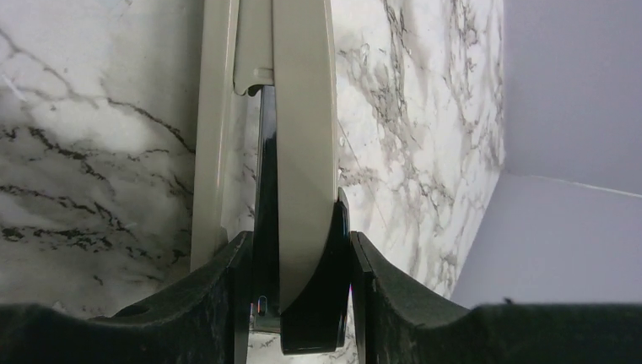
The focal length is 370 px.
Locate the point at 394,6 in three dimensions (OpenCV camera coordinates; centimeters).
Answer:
(4.5, -10.9, 22.9)

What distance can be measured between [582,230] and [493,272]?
148 mm

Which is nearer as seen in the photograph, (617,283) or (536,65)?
(536,65)

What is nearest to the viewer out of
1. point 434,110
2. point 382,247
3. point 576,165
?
point 382,247

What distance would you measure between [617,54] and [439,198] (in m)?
0.256

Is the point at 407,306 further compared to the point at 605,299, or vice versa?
the point at 605,299

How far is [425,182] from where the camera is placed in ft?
1.130

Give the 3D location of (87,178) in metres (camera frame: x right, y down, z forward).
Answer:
(-0.072, -0.001, 0.111)

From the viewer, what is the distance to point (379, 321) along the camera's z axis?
9.1cm

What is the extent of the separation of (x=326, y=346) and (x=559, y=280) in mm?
541

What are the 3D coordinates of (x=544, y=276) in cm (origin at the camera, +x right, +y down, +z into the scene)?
(33.6, 14.2, 54.5)

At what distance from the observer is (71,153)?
106mm

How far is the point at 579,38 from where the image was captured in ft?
1.350

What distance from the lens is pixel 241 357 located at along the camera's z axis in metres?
0.125

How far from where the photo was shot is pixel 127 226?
0.124 metres

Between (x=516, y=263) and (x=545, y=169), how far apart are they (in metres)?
0.172

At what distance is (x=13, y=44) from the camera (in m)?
0.091

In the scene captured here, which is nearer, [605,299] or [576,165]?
[605,299]

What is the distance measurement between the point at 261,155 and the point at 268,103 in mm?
19

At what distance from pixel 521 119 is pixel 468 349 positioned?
591mm

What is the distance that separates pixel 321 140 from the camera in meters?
0.124

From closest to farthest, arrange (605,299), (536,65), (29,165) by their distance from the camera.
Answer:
(29,165) → (536,65) → (605,299)

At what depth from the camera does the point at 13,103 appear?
93 mm
